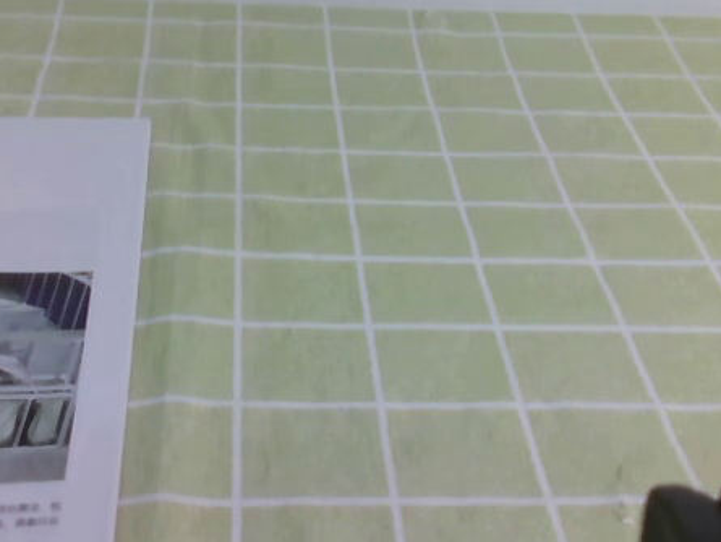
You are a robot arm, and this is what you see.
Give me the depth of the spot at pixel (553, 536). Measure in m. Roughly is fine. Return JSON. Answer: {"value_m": 0.29}
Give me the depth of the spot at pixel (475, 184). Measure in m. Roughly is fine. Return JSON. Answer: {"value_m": 0.44}
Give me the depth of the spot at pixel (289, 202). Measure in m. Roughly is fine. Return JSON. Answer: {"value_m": 0.42}
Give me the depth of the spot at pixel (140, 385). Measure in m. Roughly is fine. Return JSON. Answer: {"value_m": 0.32}
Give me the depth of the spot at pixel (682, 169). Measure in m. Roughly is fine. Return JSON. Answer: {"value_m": 0.47}
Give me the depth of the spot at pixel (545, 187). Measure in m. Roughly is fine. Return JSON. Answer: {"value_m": 0.44}
